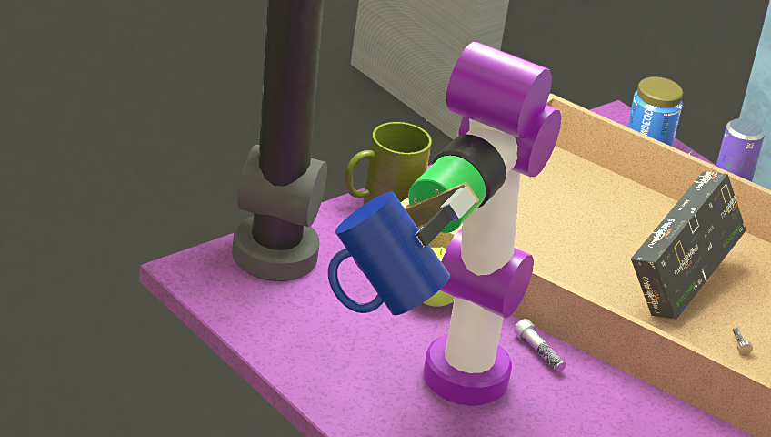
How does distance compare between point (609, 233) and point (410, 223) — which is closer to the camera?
point (410, 223)

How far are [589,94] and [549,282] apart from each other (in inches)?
98.09

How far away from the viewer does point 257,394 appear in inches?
153.26

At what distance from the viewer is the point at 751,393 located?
2441 mm

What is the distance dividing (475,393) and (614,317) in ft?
0.688

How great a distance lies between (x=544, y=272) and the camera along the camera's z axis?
2.687 meters

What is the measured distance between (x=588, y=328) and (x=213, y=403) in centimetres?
144.8

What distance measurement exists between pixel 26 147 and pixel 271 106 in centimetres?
212.9

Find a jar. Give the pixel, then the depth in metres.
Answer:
(656, 109), 2.872 metres

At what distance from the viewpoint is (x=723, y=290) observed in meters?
2.704

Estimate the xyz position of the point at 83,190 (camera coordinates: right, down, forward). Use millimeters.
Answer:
(-645, -59, 4381)

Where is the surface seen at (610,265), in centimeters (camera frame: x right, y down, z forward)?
(29.8, 6.2, 272.0)

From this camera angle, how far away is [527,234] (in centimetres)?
275.6

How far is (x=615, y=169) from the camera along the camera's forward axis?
290.9 centimetres

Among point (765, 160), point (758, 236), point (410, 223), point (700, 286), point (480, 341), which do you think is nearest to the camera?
point (410, 223)

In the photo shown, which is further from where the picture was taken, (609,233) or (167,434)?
(167,434)

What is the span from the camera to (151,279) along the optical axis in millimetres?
2584

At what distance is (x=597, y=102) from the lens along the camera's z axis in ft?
16.287
